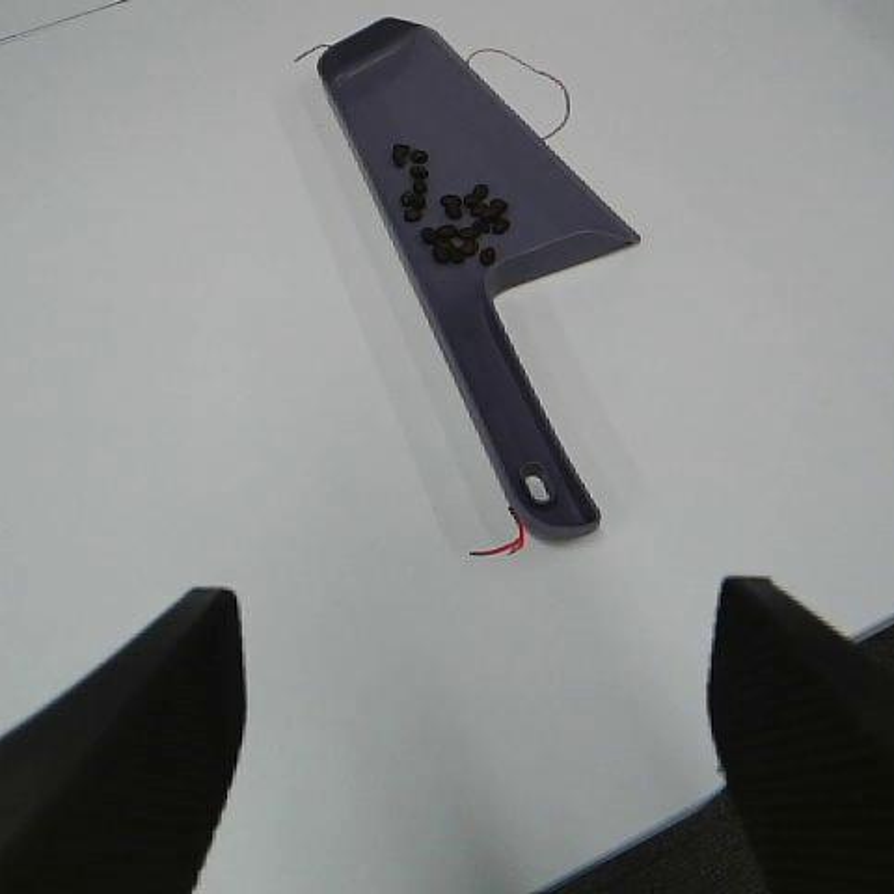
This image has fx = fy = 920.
Prompt: How far forward is the dustpan at (475,187), measured from the fingertips along where the gripper points?
Response: ~0.382 metres

Prompt: how far is the dustpan at (475,187) off the gripper centerline, left or right?
Response: Right by 0.008 metres

